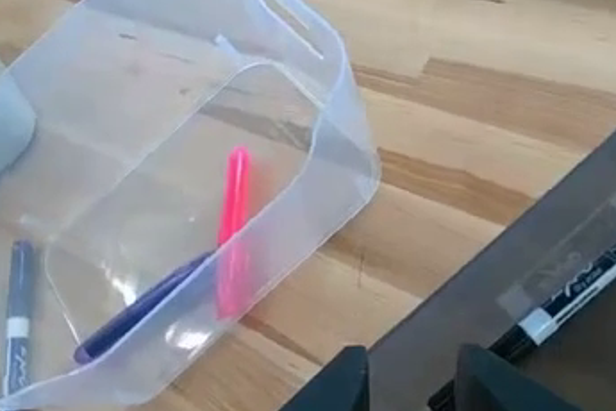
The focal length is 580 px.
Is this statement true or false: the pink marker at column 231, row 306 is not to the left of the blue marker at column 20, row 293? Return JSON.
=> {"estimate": "true"}
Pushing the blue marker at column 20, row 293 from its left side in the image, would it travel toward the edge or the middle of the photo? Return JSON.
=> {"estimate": "the middle"}
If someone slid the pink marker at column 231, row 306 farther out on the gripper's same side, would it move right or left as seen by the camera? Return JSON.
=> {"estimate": "left"}
